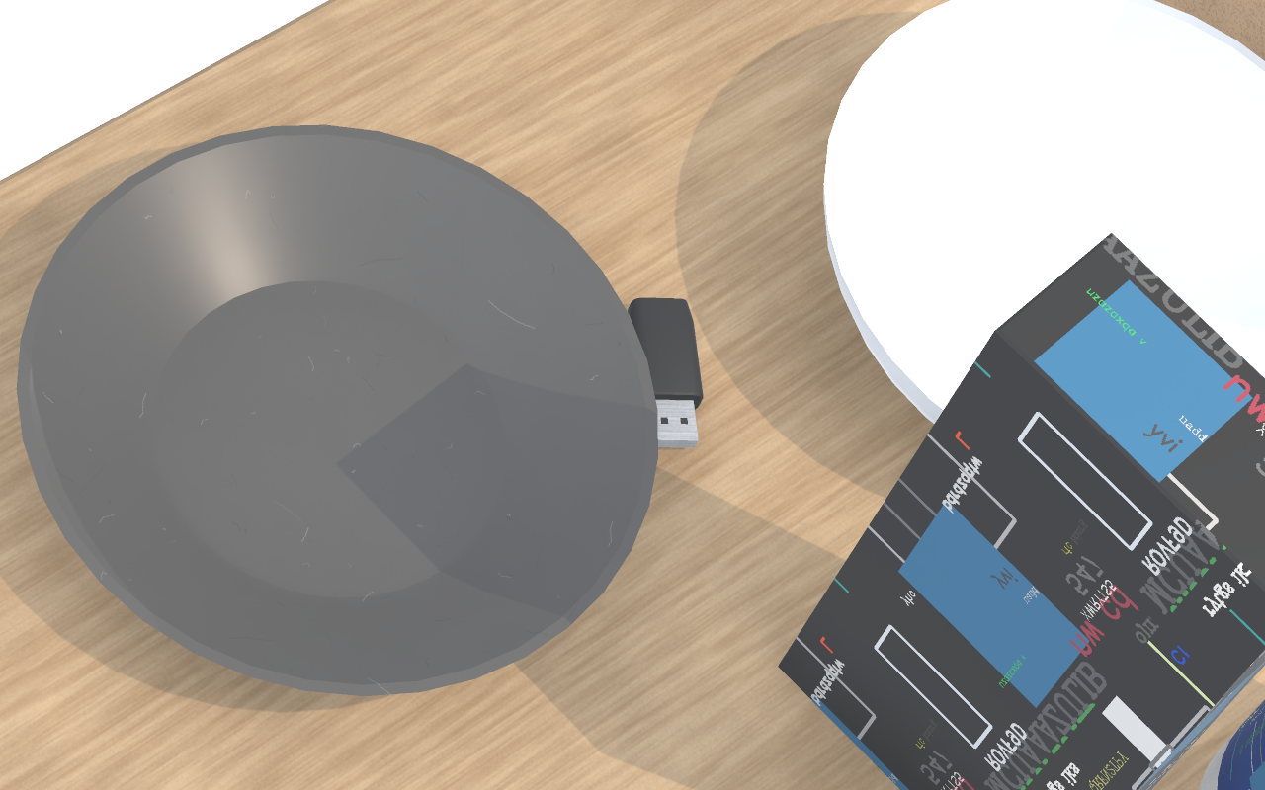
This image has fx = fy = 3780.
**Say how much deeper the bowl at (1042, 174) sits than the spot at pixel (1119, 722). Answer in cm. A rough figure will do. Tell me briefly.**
Estimated 19 cm.

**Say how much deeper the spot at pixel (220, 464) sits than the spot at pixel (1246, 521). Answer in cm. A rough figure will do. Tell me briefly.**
Estimated 14 cm.

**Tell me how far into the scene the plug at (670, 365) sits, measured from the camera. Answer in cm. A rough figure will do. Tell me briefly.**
99 cm, roughly.

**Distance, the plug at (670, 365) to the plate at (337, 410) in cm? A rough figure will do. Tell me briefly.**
The distance is about 9 cm.

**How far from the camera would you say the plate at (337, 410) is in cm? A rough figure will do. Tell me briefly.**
Approximately 96 cm.

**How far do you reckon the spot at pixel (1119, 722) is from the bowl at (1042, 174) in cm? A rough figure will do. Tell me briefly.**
Approximately 23 cm.

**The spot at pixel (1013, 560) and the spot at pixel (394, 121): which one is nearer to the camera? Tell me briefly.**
The spot at pixel (1013, 560) is nearer.

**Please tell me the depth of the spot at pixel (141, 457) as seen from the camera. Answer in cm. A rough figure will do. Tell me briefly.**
Approximately 94 cm.

